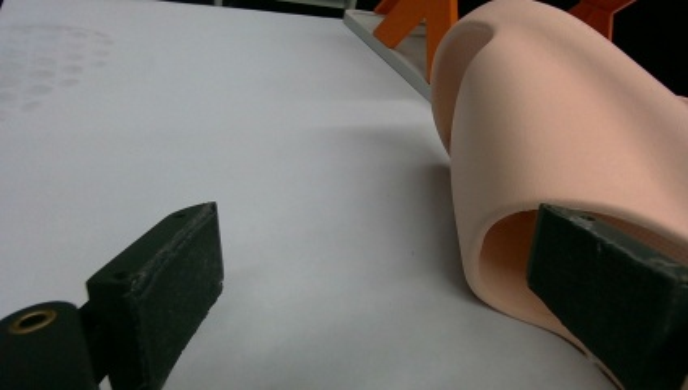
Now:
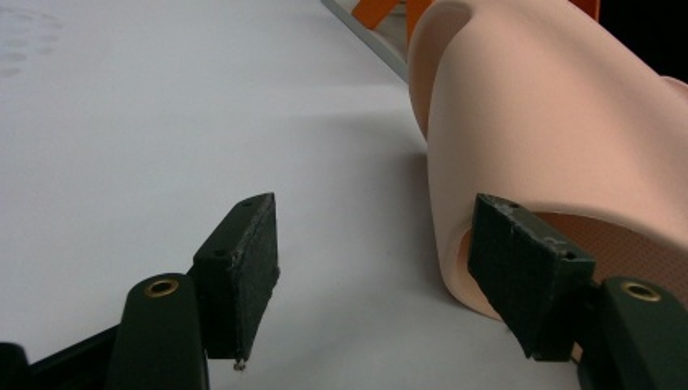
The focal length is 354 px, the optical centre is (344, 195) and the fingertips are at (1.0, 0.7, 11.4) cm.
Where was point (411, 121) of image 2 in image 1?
[431, 133]
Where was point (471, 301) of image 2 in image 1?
[494, 301]
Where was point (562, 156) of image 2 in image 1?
[577, 162]
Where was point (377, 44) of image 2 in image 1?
[397, 62]
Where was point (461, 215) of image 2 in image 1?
[483, 213]
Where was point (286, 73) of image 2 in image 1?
[311, 88]
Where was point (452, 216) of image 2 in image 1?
[475, 216]
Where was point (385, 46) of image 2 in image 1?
[404, 64]
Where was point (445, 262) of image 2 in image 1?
[467, 260]
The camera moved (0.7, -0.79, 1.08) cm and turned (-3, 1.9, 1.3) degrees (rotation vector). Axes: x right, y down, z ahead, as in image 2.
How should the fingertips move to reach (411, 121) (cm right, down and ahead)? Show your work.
In image 1: (431, 133)
Lens distortion: small
Without the rotation = (431, 133) rotated by (3, -1.9, -1.3) degrees = (418, 112)
Shift in y = 112 − 121 = -9 px, too small to triangulate
Estimated depth ≈ 26.2 cm
Right of the camera = (x − centre x) × depth / focal length = (411 − 344) × 26.2 / 354 = 5.0 cm
Down from the camera = (y − centre y) × depth / focal length = (121 − 195) × 26.2 / 354 = -5.5 cm
From the fingertips = (right, down, depth) − fingertips = (5.0, -5.5, 26.2) − (1.0, 0.7, 11.4) = (4.0, -6.2, 14.8) cm
Between the fingers? no
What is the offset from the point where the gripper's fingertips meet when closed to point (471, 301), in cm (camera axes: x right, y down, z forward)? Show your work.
In image 1: (494, 301)
Lens distortion: small
Without the rotation = (494, 301) rotated by (3, -1.9, -1.3) degrees = (480, 277)
Shift in y = 277 − 301 = -24 px
Pixels from centre = 277 − 195 = 82 px
Depth = (focal length × move down − pixels from centre × move ahead) / shift = (354 × (-0.79) − 82 × 1.08) / (-24) = (-279.66 − 88.56) / (-24) = -368.22 / (-24) = 15.3 cm
Right of the camera = (x − centre x) × depth / focal length = (471 − 344) × 15.3 / 354 = 5.5 cm
Down from the camera = (y − centre y) × depth / focal length = (301 − 195) × 15.3 / 354 = 4.6 cm
From the fingertips = (right, down, depth) − fingertips = (5.5, 4.6, 15.3) − (1.0, 0.7, 11.4) = (4.5, 3.9, 3.9) cm
Between the fingers? no
